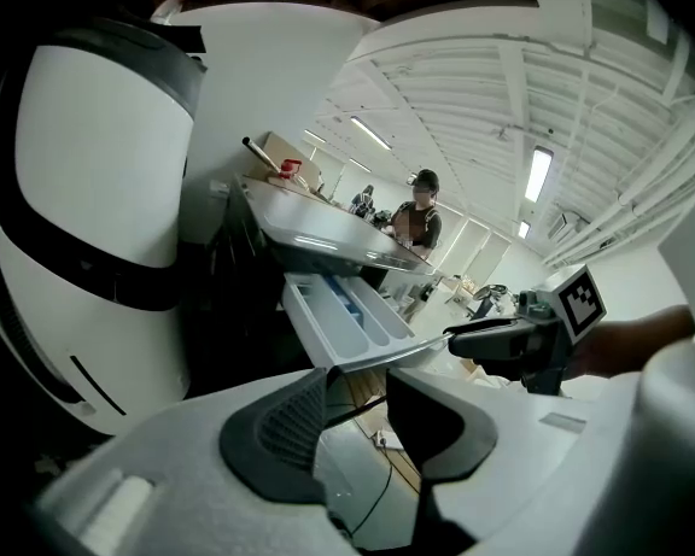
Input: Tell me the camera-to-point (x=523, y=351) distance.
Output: 14 centimeters
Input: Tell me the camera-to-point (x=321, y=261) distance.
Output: 24 centimeters
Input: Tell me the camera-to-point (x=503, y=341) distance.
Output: 15 centimeters
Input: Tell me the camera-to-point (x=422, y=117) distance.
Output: 226 centimeters
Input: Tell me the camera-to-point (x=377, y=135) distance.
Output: 328 centimeters
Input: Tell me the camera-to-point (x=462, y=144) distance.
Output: 233 centimeters
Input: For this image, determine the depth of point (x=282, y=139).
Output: 124 centimeters
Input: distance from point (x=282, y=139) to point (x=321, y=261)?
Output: 156 centimeters
